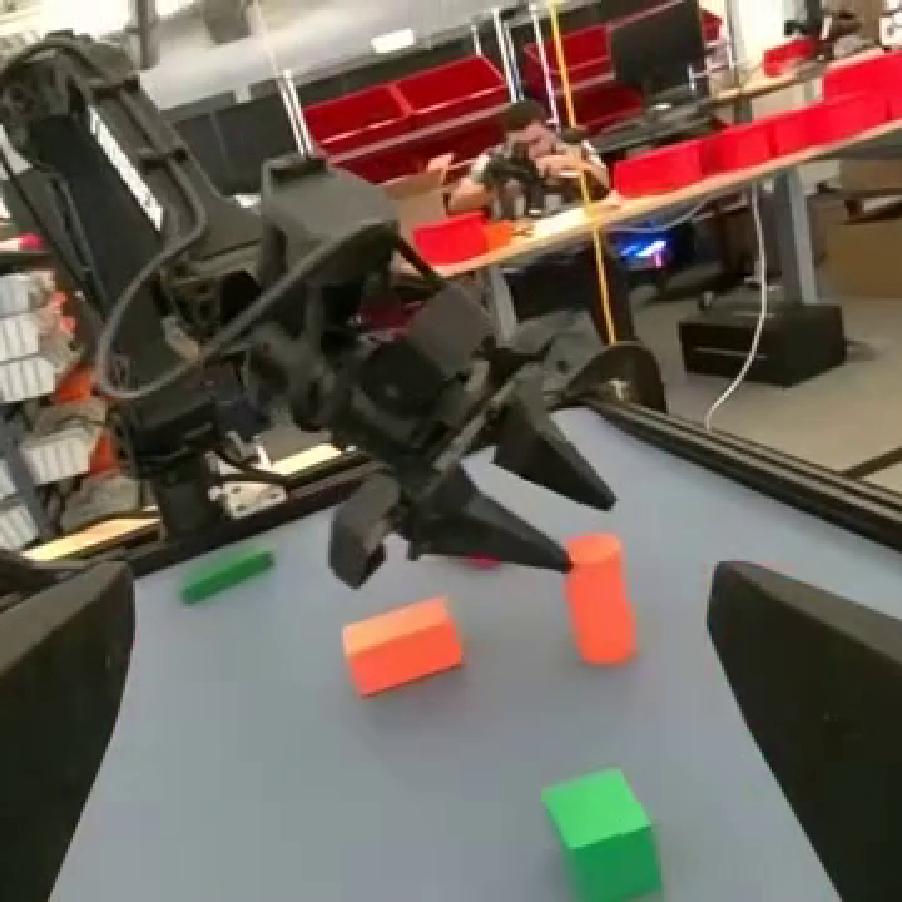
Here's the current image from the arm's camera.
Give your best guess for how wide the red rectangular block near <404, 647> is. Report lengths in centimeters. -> I'd put it at 3.7 centimeters.
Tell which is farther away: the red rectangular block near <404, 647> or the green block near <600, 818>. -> The red rectangular block is further away.
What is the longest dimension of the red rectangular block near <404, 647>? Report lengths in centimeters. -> Approximately 5.9 centimeters.
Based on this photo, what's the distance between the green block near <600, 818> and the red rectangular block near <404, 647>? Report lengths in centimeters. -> Estimated: 15.9 centimeters.
